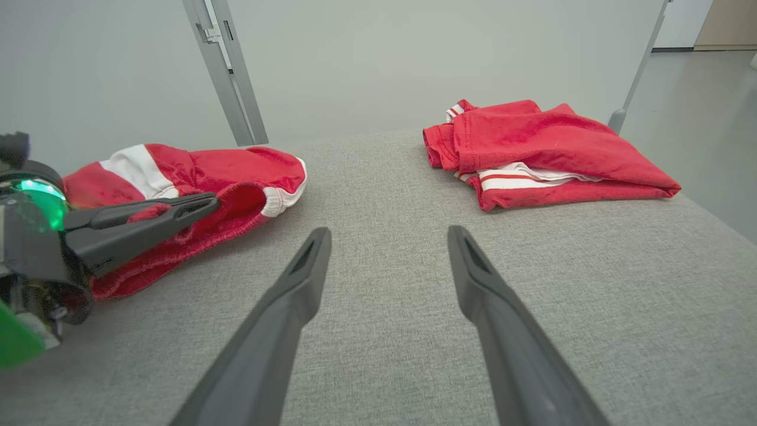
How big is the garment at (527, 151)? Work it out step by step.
Actual size ≈ 20.8 cm
Edge pixels: (428, 158), (630, 144)
Size in pixels = √((630 − 428)² + (158 − 144)²) = 202 px
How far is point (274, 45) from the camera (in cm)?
60.1
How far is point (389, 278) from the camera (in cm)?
20.3
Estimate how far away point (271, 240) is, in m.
0.235
